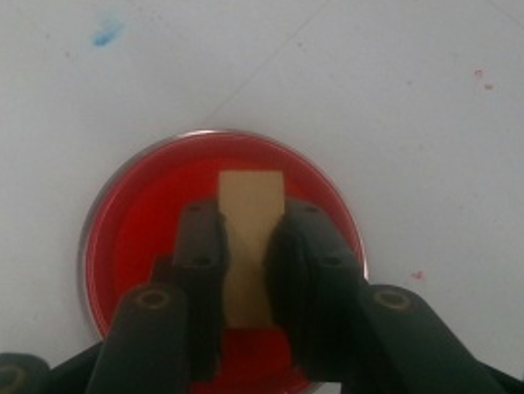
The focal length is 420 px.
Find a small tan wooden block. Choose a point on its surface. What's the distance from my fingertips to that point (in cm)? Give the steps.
Where the fingertips would meet: at (246, 254), depth ≈ 11.2 cm
Small tan wooden block: at (250, 192), depth ≈ 9.5 cm
Forward = object depth − fingertip depth = 9.5 − 11.2 = -1.7 cm
Right of the fingertips ≈ -0.1 cm
Down from the fingertips ≈ -1.5 cm
Straight-line distance = √(forward² + right² + down²) = √((-1.7)² + (-0.1)² + (-1.5)²) = 2.3 cm
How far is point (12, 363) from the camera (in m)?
0.063
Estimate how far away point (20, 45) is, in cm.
13.9
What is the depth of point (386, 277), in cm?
13.3
